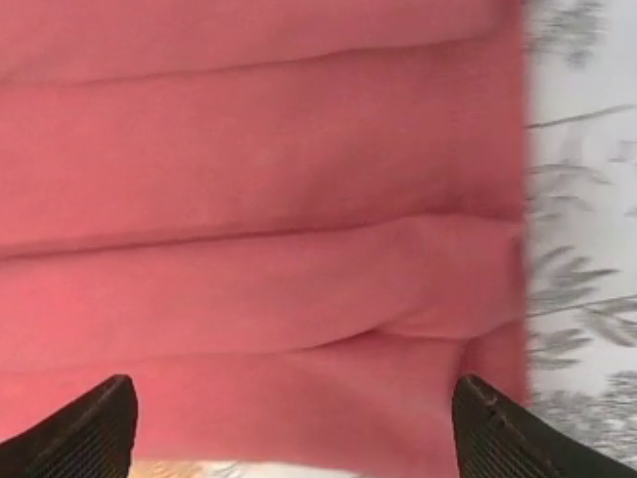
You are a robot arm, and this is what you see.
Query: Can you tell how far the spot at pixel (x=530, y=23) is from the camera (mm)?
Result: Estimated at 195 millimeters.
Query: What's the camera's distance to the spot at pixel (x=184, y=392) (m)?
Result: The depth is 0.251 meters.
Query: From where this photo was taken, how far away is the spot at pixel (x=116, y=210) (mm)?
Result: The spot at pixel (x=116, y=210) sits about 240 millimeters away.
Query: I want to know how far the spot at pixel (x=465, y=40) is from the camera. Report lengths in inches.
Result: 7.9 inches or so.
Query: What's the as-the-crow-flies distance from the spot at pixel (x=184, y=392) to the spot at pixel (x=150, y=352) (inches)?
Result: approx 0.7 inches
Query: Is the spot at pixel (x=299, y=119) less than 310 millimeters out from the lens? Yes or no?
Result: Yes
